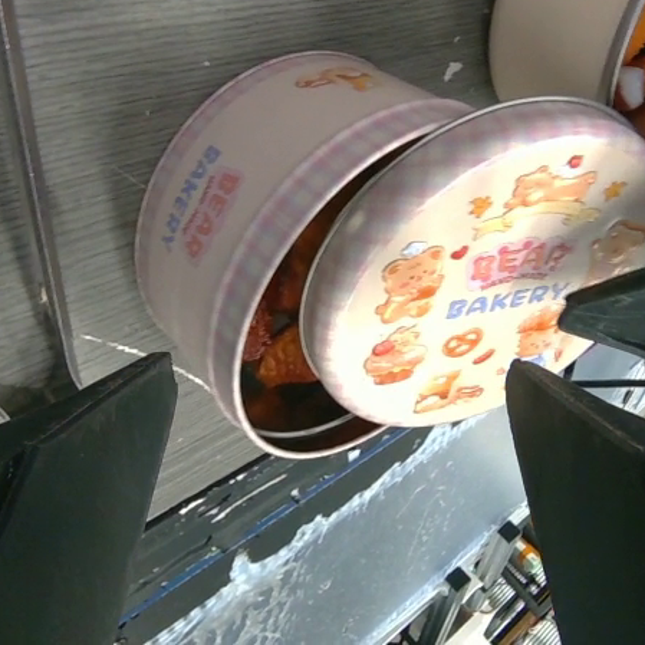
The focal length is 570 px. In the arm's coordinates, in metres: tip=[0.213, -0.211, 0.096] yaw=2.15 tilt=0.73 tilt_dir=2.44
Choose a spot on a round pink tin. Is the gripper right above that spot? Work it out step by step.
Round pink tin: at (197, 229)
Where the gripper would land: (186, 232)
Error right in the image ≈ -0.010 m
Error up in the image ≈ 0.022 m
Image right, in the arm's axes = (cos(yaw), sin(yaw)) = (cos(2.15), sin(2.15)) = (-0.547, 0.837)
Image up, in the arm's axes = (-sin(yaw), cos(yaw)) = (-0.837, -0.547)
Move = error right × image right + error up × image up = -0.010 × (-0.547, 0.837) + 0.022 × (-0.837, -0.547) = (-0.013, -0.020) m
Target = tip + move = (0.213, -0.211) + (-0.013, -0.020) = (0.200, -0.231) m
Length of the move = √((-0.013)² + (-0.020)²) = 0.024 m
Lined up (within 0.02 m)? 0.024 ≥ 0.02, so no
